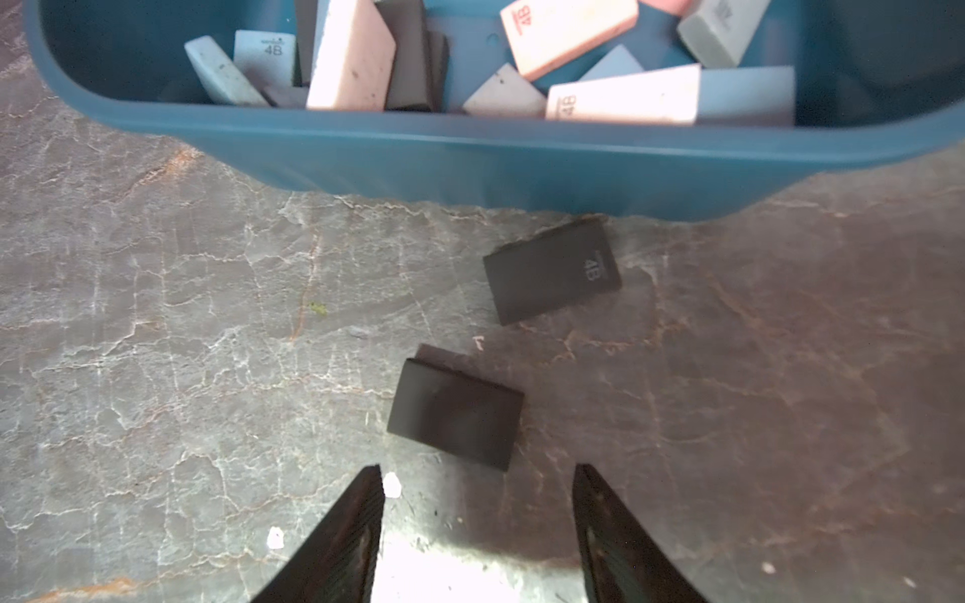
(1) Which half of the photo would you search to find the pale pink eraser near (651, 97), right or left?
1. right
2. left
Solution: 1
(2) Which of the dark eraser near (544, 273) or the pale pink eraser near (651, 97) sits with a smaller gap to the image's upper border?
1. the dark eraser
2. the pale pink eraser
Solution: 2
(3) If the left and right halves of the photo were swapped, would the blue eraser near (749, 95) end up in the right half?
1. no
2. yes
Solution: 1
(4) Assuming grippers parked at each side edge of the image and the closer one picks things up, will the left gripper pick up the pale pink eraser near (651, 97)?
1. yes
2. no
Solution: 2
(5) To correct an aim that landed on the blue eraser near (749, 95) when the dark eraser near (544, 273) was the target, which way in the image should it move, right or left?
1. left
2. right
Solution: 1
